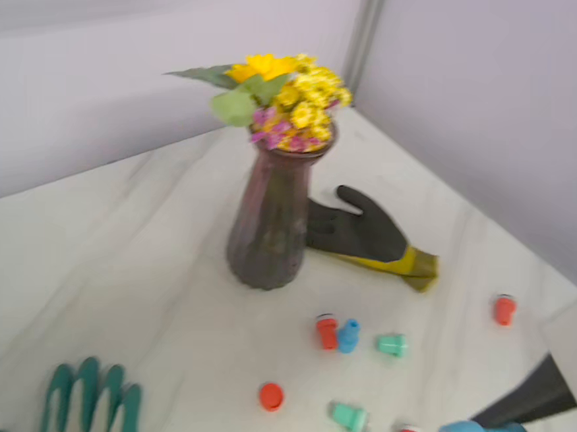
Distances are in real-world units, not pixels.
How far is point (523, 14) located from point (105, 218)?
0.685 m

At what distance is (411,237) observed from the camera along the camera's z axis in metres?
0.699

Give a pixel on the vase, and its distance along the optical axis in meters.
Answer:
(272, 226), 0.511 meters

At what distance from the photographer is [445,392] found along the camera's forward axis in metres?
0.529

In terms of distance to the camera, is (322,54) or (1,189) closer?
(1,189)

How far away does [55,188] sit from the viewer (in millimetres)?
624

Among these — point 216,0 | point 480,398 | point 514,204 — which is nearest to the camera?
point 480,398

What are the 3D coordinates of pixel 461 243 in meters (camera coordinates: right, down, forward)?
(0.277, 0.041, 0.711)

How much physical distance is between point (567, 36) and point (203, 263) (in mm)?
609

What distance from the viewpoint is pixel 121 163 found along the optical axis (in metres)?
0.682

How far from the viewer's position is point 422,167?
32.69 inches

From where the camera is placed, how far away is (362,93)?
98.2 cm

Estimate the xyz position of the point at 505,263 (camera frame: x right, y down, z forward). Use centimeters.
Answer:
(34.1, 6.9, 70.0)

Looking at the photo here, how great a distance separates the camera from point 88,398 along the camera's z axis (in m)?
0.428

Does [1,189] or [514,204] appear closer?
[1,189]

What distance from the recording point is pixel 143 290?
1.777ft

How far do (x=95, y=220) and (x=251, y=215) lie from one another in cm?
23.5

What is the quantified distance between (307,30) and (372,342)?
545 millimetres
